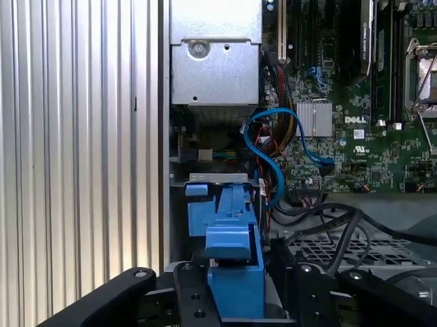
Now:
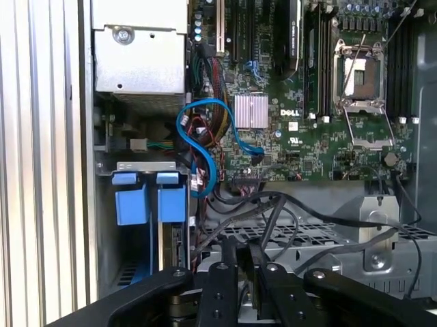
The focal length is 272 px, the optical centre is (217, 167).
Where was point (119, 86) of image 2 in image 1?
[195, 98]
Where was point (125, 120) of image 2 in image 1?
[194, 130]
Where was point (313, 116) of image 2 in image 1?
[383, 123]
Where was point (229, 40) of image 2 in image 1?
[290, 47]
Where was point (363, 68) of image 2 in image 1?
out of view
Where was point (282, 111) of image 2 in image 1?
[346, 118]
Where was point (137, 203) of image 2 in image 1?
[208, 214]
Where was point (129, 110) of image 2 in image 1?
[196, 120]
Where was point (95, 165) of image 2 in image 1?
[169, 177]
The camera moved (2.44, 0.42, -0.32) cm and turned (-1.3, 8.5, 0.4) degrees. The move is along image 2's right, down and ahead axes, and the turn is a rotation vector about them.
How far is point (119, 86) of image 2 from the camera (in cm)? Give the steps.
Match in image 1: (195, 98)
Lens distortion: small
With the camera's turn undone = (195, 98) rotated by (1.3, -8.5, -0.4) degrees = (153, 90)
Shift in x = 153 − 119 = 34 px
Pixels from centre = 153 − 217 = -64 px
Depth = (focal length × move right − pixels from centre × move ahead) ÷ shift = (272 × 2.44 − (-64) × (-0.32)) ÷ 34 = (663.68 − 20.48) ÷ 34 = 643.2 ÷ 34 = 18.9 cm
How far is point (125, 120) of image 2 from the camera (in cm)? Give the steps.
Match in image 1: (194, 130)
Lens distortion: small
With the camera's turn undone = (194, 130) rotated by (1.3, -8.5, -0.4) degrees = (152, 123)
Shift in x = 152 − 125 = 27 px
Pixels from centre = 152 − 217 = -65 px
Depth = (focal length × move right − pixels from centre × move ahead) ÷ shift = (272 × 2.44 − (-65) × (-0.32)) ÷ 27 = (663.68 − 20.8) ÷ 27 = 642.88 ÷ 27 = 23.8 cm
